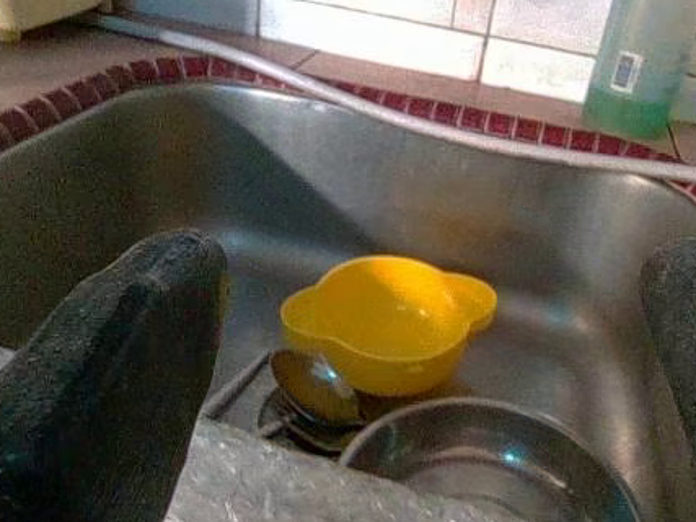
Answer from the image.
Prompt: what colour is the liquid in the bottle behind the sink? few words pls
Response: green

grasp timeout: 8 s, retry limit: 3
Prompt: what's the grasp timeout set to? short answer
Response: 8 s

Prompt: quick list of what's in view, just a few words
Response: sink, bowl, metal pan or dish, spoons, bottle, hose, tiles, gripper fingers

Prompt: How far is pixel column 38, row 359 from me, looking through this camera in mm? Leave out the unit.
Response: 67

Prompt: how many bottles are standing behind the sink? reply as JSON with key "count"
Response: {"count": 1}

